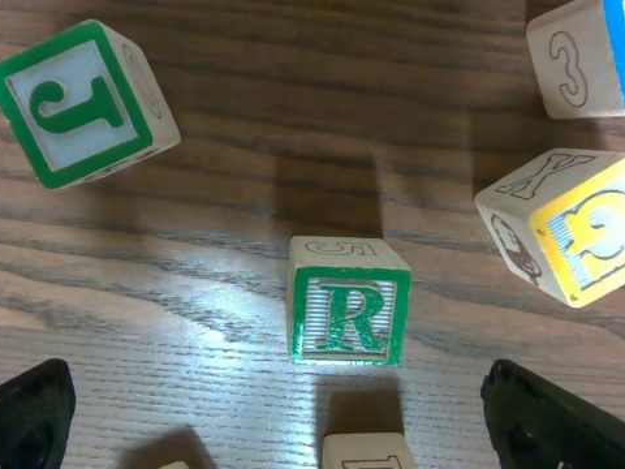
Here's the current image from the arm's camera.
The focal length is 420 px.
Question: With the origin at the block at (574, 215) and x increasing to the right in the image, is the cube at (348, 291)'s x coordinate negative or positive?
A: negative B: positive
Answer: A

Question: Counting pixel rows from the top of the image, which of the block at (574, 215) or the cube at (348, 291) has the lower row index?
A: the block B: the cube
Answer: A

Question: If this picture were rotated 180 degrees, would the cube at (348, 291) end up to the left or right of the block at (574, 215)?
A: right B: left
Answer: A

